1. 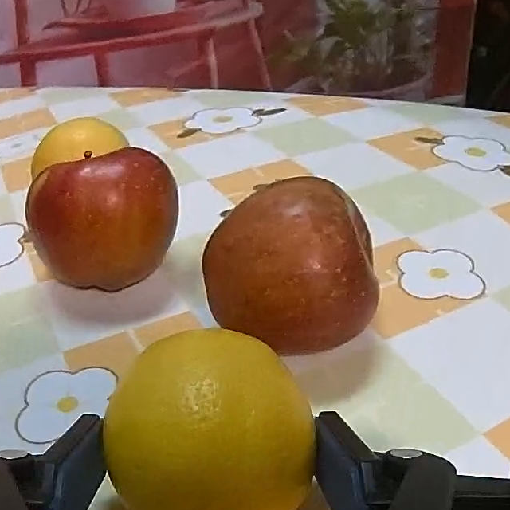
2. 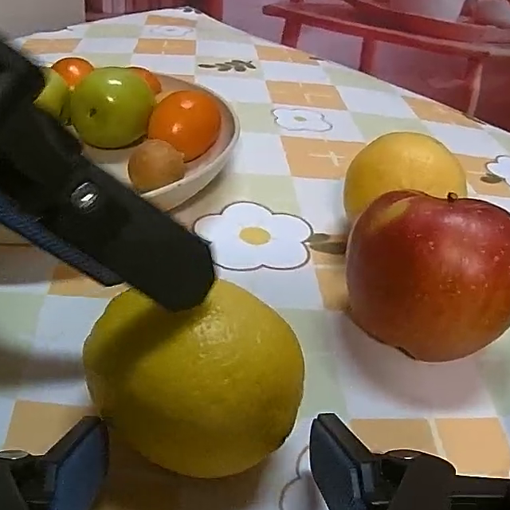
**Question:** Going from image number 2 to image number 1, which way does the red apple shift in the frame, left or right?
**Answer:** Left

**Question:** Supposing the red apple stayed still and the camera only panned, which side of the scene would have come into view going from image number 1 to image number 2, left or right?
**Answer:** Left

